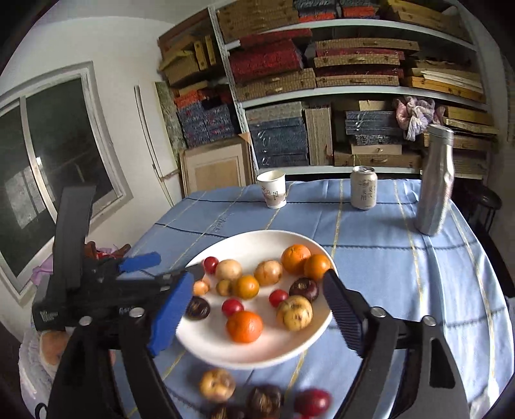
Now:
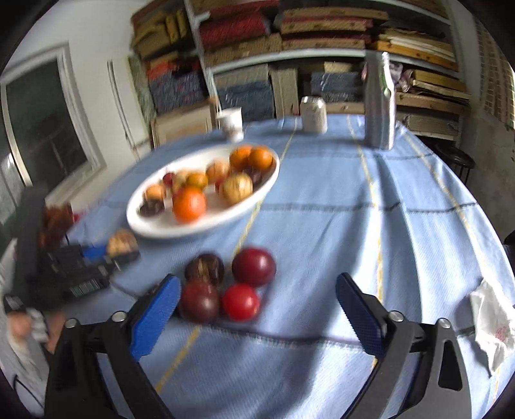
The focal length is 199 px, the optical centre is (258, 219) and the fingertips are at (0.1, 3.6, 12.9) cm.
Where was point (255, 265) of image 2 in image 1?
[316, 407]
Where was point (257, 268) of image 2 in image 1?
[317, 407]
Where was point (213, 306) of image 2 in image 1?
out of view
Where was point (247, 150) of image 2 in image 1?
[302, 251]
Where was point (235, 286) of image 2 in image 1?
[295, 415]
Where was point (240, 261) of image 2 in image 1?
[304, 403]
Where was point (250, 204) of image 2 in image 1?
[312, 342]
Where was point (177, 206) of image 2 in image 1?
[233, 331]
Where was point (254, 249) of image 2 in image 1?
[317, 390]
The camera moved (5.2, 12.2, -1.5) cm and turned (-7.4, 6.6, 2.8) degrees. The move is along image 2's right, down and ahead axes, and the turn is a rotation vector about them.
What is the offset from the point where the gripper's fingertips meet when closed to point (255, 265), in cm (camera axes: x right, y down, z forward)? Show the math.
Match in image 1: (316, 407)
Lens distortion: too large to triangulate
Depth ≈ 15.9 cm
Right of the camera = (x - centre x) × depth / focal length = (255 - 258) × 15.9 / 199 = -0.2 cm
Down from the camera = (y - centre y) × depth / focal length = (265 - 219) × 15.9 / 199 = 3.7 cm
Offset = (right, down, depth) - fingertips = (-0.2, 3.7, 15.9) - (0.1, 3.6, 12.9) = (-0.3, 0.1, 3.0) cm
Would the fingertips close on that exact spot? no
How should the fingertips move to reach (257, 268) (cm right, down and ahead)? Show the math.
Match in image 1: (317, 407)
Lens distortion: too large to triangulate
Depth ≈ 15.8 cm
Right of the camera = (x - centre x) × depth / focal length = (257 - 258) × 15.8 / 199 = -0.1 cm
Down from the camera = (y - centre y) × depth / focal length = (268 - 219) × 15.8 / 199 = 3.9 cm
Offset = (right, down, depth) - fingertips = (-0.1, 3.9, 15.8) - (0.1, 3.6, 12.9) = (-0.2, 0.3, 2.9) cm
Would the fingertips close on that exact spot? no
